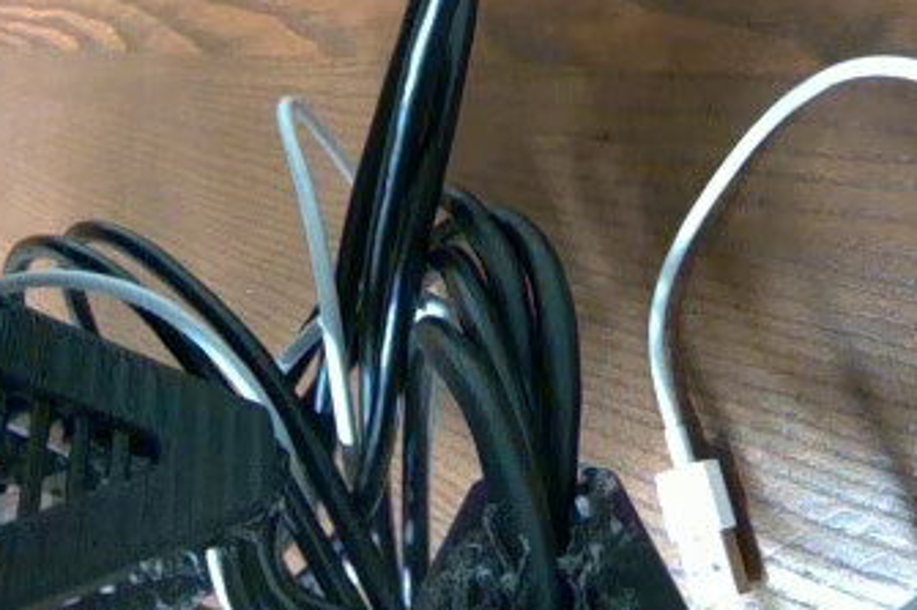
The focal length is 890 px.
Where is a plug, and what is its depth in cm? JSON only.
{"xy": [691, 488], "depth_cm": 17.8}
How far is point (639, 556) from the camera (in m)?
0.075
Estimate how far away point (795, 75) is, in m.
0.178
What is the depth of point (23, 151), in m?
0.482
